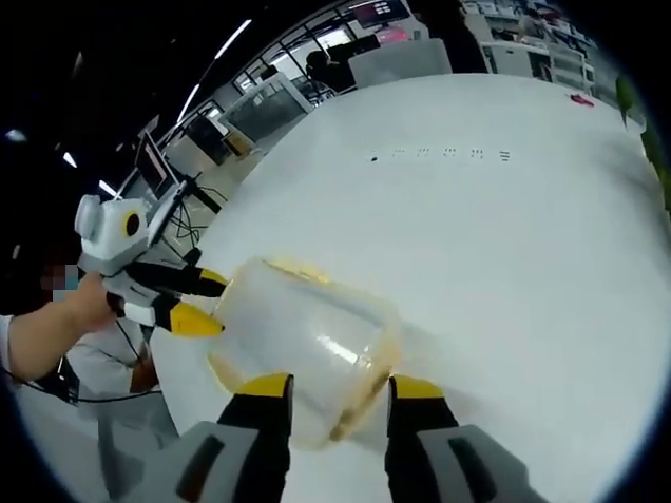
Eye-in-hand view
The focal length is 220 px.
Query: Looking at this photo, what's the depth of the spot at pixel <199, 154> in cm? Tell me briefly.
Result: Close to 421.6 cm.
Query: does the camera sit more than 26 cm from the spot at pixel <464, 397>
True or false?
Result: false
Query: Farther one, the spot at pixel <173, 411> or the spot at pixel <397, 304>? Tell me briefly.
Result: The spot at pixel <173, 411> sits farther back.
